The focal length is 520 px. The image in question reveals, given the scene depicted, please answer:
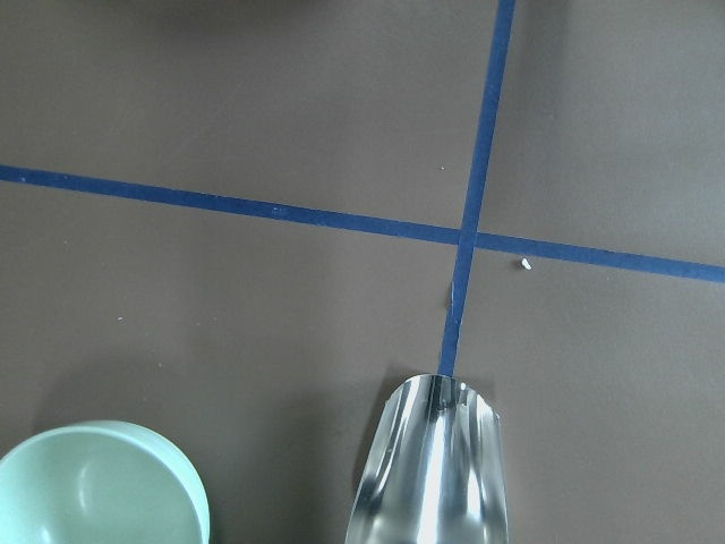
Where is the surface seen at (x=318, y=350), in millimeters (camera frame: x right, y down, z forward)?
(-29, 52, 339)

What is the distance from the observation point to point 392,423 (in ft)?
1.091

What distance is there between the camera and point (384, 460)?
1.090 ft

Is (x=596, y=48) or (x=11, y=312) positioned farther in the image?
(x=11, y=312)

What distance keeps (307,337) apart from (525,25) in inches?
9.24

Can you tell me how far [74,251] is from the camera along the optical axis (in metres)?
0.339

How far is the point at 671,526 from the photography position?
340 millimetres

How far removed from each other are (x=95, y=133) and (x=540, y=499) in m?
0.372

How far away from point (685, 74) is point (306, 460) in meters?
0.339

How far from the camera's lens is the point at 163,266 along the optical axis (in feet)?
1.109

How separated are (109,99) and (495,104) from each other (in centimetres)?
24.2

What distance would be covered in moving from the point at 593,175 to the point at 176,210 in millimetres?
262

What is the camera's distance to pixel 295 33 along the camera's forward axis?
1.058 feet

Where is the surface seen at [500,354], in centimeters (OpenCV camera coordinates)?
(8.7, 5.4, 33.5)

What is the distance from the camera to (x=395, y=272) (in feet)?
1.091

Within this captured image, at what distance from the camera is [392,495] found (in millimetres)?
330

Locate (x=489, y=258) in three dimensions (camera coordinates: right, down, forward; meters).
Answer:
(0.079, -0.007, 0.330)

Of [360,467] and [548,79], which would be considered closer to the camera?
[548,79]

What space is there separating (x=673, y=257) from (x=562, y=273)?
6.9cm

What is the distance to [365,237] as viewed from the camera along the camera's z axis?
33.2 cm
